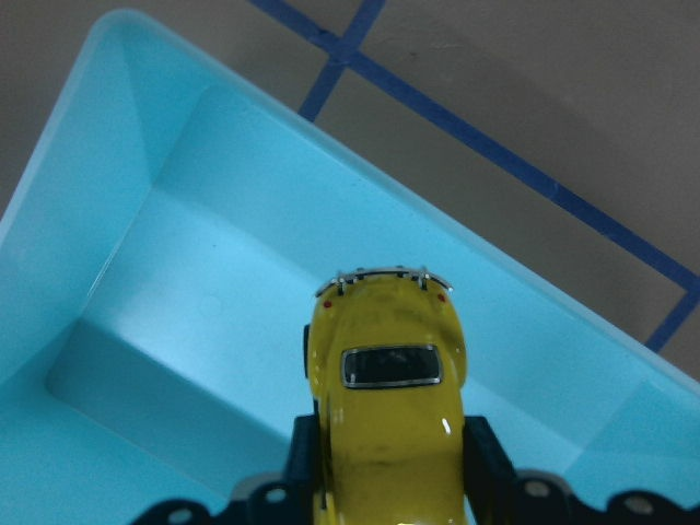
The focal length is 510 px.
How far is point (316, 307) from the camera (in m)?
0.151
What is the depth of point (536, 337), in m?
0.294
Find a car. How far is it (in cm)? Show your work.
Location: (385, 349)
Edge pixels: (313, 395), (461, 395)
Apparent span = 461 - 313 = 148 px
Physical span ≈ 4.1 cm
Distance = focal length × physical span / apparent span = 510 × 4.1 / 148 = 14.1 cm
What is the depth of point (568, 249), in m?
0.285
